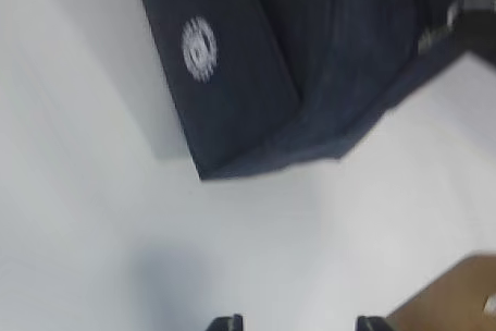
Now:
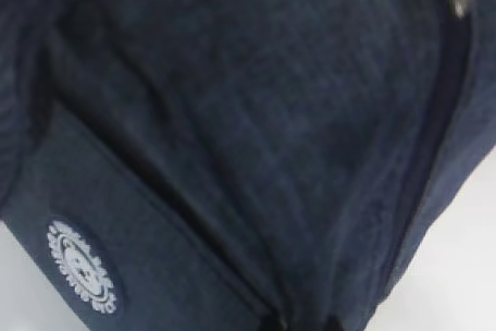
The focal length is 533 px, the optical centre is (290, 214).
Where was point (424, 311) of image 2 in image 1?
[353, 164]
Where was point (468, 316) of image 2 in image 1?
[377, 177]
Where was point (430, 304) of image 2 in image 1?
[358, 161]
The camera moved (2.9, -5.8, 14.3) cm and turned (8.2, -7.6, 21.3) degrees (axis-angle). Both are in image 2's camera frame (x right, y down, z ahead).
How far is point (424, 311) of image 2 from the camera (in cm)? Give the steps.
In image 1: (353, 164)
Lens distortion: small
Without the rotation = (353, 164) rotated by (-8.2, 7.6, -21.3) degrees = (415, 206)
Disparity in y = 206 - 311 = -105 px
Pixels from centre = 206 - 214 = -8 px
Depth = (focal length · move down - pixels from centre · move ahead) / disparity = (533 · (-5.8) - (-8) · 14.3) / (-105) = (-3091.4 - (-114.4)) / (-105) = -2977 / (-105) = 28.4 cm
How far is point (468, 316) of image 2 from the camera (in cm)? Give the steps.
In image 1: (377, 177)
Lens distortion: small
Without the rotation = (377, 177) rotated by (-8.2, 7.6, -21.3) degrees = (444, 209)
Disparity in y = 209 - 316 = -107 px
Pixels from centre = 209 - 214 = -5 px
Depth = (focal length · move down - pixels from centre · move ahead) / disparity = (533 · (-5.8) - (-5) · 14.3) / (-107) = (-3091.4 - (-71.5)) / (-107) = -3019.9 / (-107) = 28.2 cm
